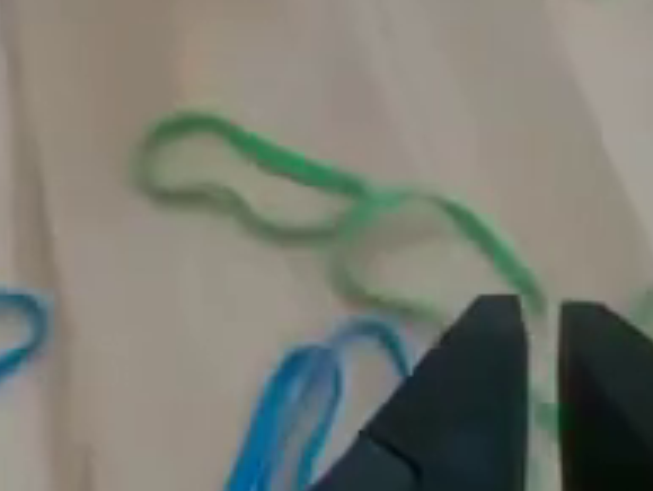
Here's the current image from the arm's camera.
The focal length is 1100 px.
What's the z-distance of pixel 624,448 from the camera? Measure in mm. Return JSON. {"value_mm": 81}
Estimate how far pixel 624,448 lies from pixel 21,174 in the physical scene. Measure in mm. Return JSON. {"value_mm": 281}
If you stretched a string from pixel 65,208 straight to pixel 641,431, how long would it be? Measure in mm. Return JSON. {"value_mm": 276}
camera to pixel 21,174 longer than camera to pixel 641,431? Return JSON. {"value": true}
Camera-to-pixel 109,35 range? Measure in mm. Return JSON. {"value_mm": 362}
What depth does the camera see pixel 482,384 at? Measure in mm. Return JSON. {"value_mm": 83}
